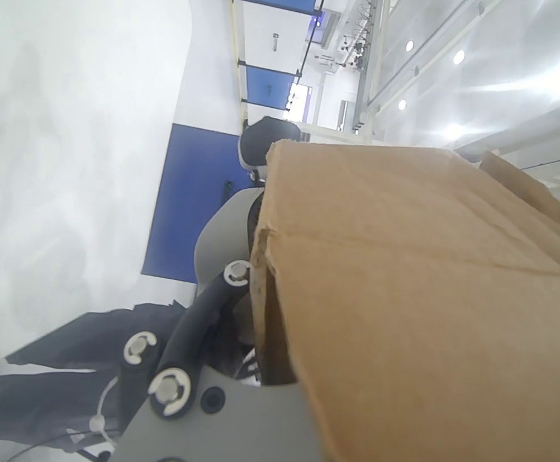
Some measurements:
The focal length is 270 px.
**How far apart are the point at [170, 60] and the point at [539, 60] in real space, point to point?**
216.6 inches

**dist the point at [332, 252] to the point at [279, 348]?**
1.2 inches

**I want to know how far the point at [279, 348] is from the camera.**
2.9 inches

